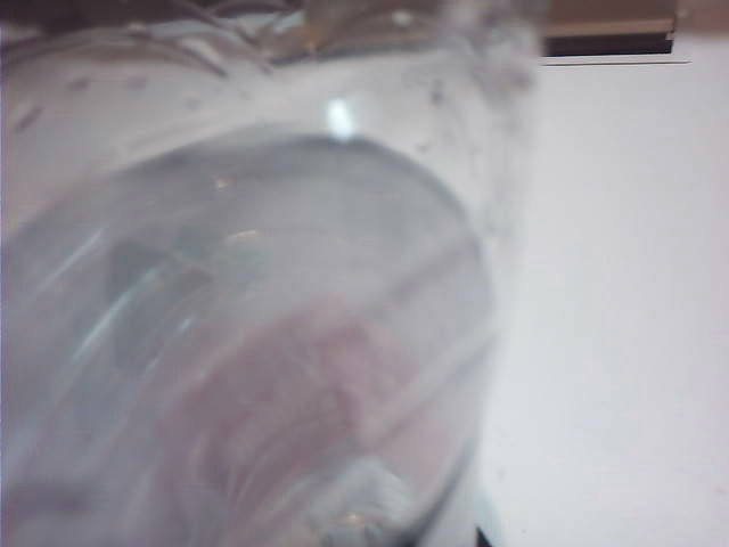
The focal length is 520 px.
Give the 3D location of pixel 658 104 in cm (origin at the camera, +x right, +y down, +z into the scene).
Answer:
(17.9, -10.4, 32.4)

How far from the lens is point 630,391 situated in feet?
0.575

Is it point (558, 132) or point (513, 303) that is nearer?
point (513, 303)

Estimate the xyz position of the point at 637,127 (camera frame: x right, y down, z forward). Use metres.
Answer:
(0.157, -0.086, 0.308)

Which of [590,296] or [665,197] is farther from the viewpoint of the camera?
[665,197]

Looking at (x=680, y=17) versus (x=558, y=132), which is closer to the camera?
(x=558, y=132)

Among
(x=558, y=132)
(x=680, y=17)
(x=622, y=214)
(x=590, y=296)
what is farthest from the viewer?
(x=680, y=17)

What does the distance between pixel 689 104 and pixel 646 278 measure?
168 millimetres

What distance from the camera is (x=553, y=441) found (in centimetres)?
16.7

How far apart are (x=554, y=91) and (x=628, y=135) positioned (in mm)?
81

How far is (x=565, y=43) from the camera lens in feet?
1.412

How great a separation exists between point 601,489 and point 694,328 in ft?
0.250

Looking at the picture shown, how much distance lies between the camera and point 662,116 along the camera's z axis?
12.23 inches

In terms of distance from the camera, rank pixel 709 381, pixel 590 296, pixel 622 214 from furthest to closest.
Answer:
pixel 622 214
pixel 590 296
pixel 709 381

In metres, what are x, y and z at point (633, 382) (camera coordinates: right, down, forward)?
(0.090, 0.038, 0.178)

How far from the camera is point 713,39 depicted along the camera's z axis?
0.382m

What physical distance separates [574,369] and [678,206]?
113mm

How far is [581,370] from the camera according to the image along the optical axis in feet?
0.609

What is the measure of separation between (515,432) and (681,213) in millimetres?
142

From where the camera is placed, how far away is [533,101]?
0.360 m

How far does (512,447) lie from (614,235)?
0.121m

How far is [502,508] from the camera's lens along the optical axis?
0.502 ft

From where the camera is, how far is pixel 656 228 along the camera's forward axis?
23.6 cm
